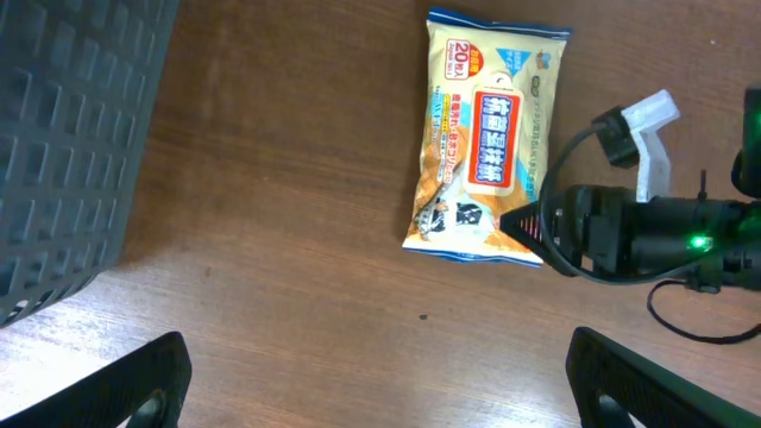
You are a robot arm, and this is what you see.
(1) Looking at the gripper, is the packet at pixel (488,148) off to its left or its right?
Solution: right
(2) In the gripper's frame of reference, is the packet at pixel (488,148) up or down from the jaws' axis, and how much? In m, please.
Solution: down: 0.027
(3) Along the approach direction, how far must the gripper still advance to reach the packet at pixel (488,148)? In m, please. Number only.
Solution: 0.271
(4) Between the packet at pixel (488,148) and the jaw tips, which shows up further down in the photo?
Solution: the jaw tips
